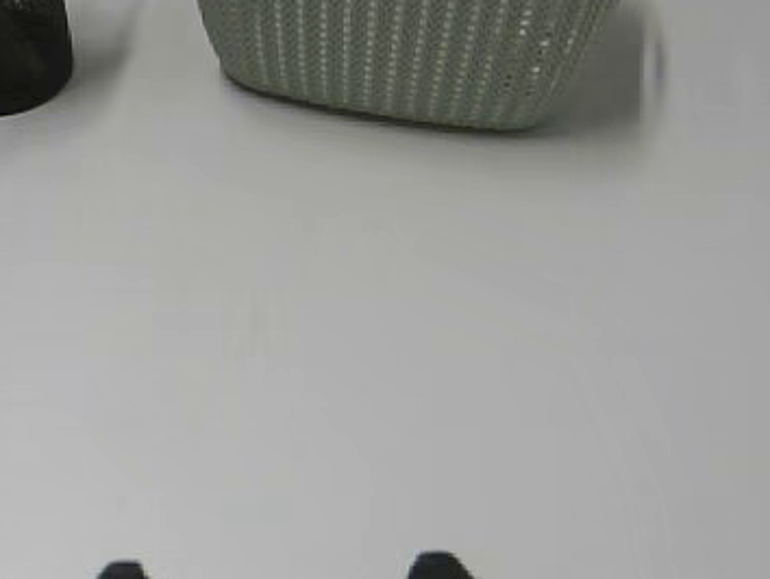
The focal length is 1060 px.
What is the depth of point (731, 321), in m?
0.438
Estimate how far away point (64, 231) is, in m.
0.459
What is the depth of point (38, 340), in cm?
42.2
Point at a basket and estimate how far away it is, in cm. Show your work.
Location: (438, 31)
Edges: (209, 34), (597, 34)
Size in pixels = 597 - 209 = 388 px
True size: about 17.4 cm
Distance from the camera = focal length * true size / size in pixels = 1060 * 17.4 / 388 = 47.5 cm
